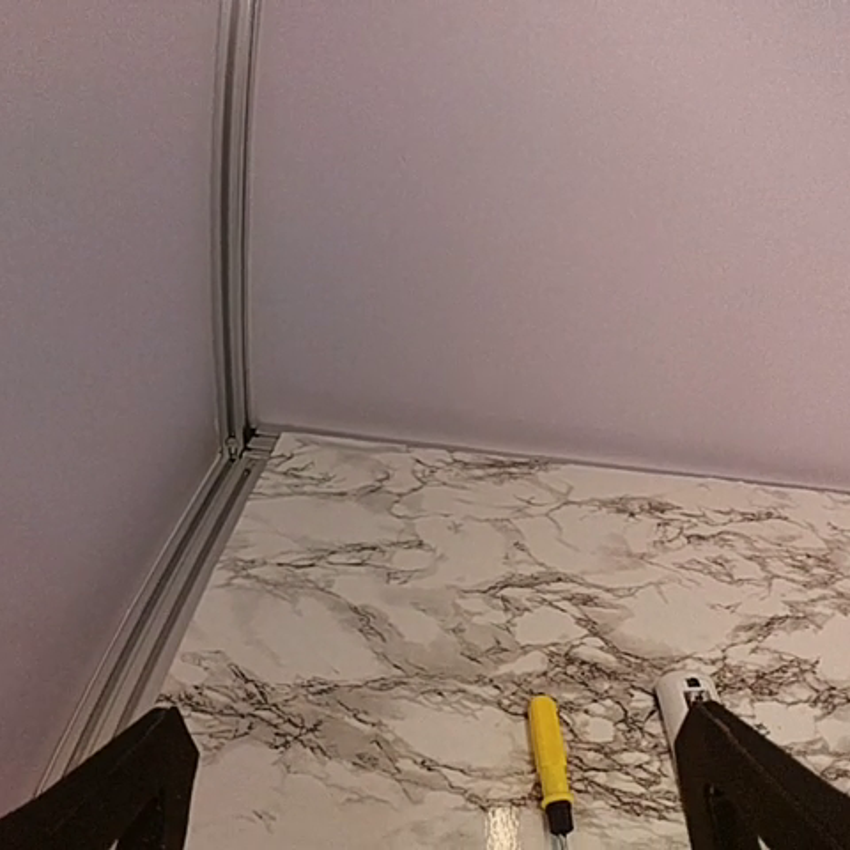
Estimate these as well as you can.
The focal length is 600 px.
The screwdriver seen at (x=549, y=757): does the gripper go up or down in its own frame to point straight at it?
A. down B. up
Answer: A
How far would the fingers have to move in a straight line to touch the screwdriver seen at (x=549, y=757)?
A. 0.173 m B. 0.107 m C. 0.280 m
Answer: C
